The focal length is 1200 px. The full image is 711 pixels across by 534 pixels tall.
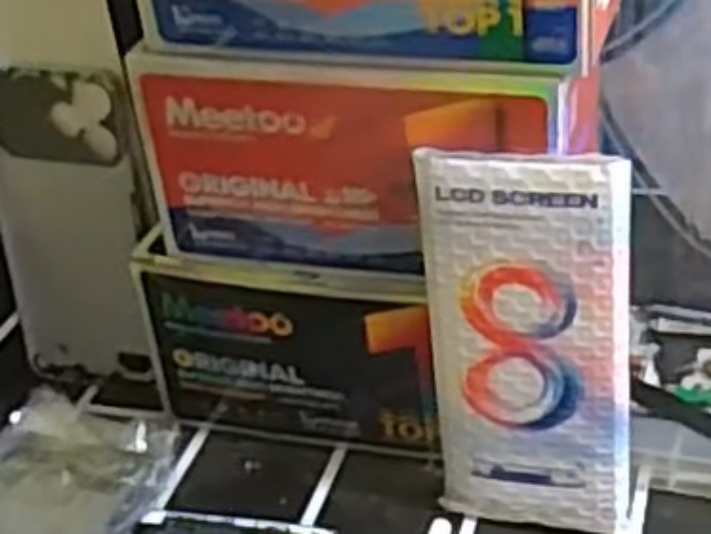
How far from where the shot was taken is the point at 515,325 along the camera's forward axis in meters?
0.466

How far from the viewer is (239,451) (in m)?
0.571

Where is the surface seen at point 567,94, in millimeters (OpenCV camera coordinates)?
(78, -63, 439)

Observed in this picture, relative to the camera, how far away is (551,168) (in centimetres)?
43.7

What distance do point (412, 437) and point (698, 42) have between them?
8.46 inches

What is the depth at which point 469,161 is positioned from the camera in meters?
0.446

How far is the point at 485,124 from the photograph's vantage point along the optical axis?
45.3 cm

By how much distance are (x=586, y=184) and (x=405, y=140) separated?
7.4 centimetres

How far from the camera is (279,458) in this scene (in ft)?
1.842

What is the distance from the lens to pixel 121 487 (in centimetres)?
51.6

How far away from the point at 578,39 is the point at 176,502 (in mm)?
287

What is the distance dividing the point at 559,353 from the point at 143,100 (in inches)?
7.66

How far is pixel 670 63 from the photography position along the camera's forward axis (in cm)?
51.0

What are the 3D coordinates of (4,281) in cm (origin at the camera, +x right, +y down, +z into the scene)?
(-17.4, 0.8, 62.0)

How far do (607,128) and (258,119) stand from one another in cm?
16.5

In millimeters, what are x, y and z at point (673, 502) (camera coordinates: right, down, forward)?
(139, 103, 511)

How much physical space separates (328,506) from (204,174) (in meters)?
0.156

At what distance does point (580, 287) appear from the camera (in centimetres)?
45.0
